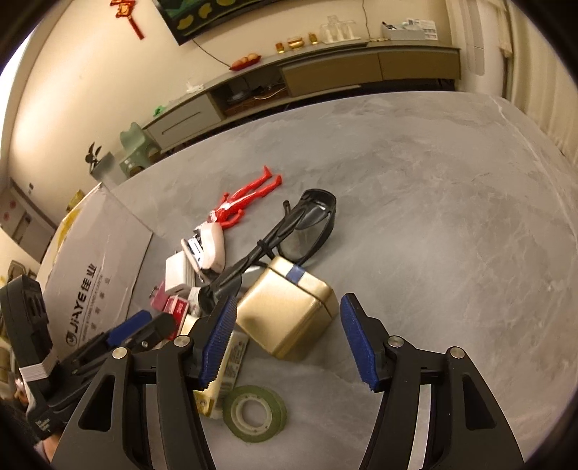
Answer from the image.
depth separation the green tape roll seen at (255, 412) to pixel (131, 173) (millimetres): 1542
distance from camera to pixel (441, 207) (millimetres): 172
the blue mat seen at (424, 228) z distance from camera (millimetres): Not in frame.
